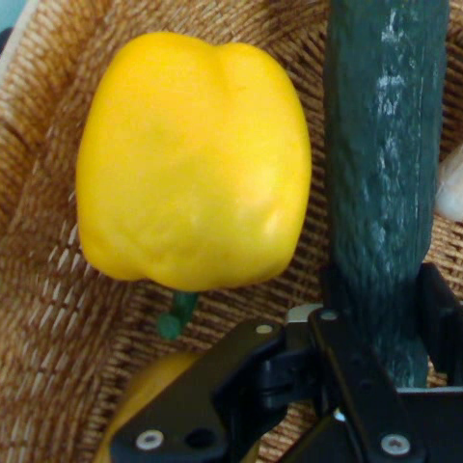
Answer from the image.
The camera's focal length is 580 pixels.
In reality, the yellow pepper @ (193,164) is 0.068 m wide.
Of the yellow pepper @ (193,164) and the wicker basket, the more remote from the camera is the wicker basket.
